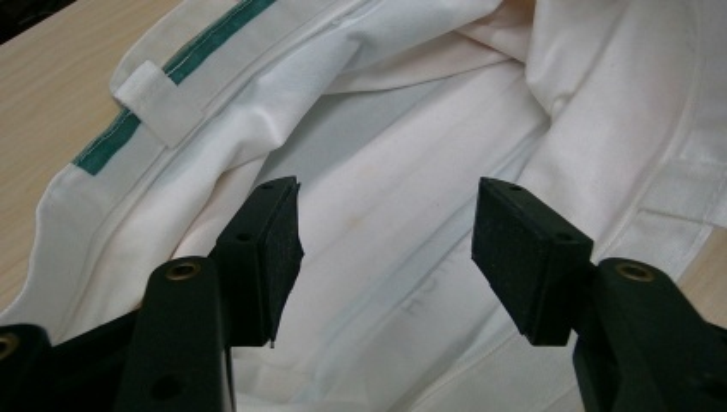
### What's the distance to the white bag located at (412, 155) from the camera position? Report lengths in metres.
0.220 metres

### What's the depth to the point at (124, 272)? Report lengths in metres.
0.165 metres

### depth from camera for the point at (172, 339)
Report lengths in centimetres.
5.7 centimetres

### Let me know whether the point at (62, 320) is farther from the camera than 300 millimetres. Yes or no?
no

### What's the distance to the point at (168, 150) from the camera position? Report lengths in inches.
7.1 inches

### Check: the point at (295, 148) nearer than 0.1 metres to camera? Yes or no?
no

